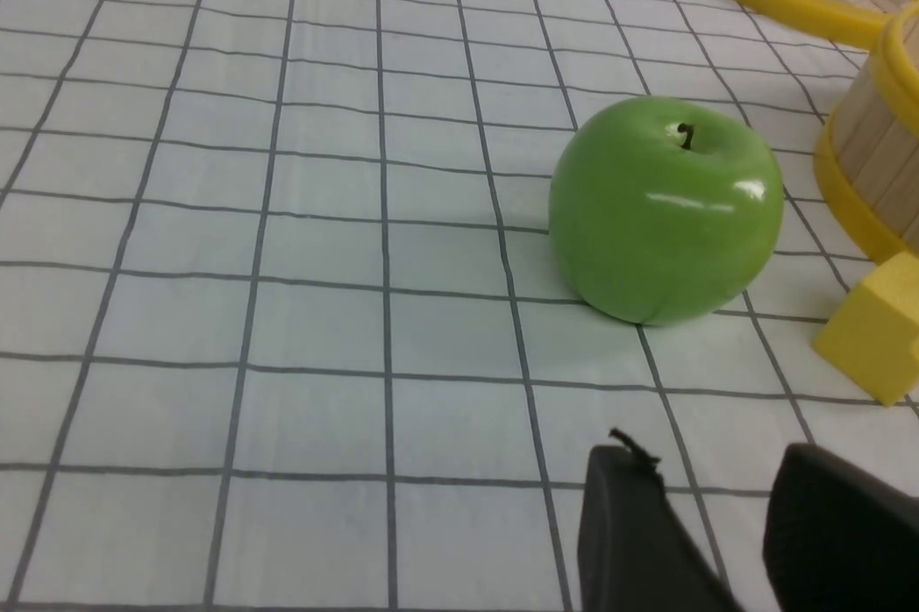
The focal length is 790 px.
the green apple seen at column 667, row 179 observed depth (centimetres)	25.0
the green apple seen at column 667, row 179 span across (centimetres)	7.6
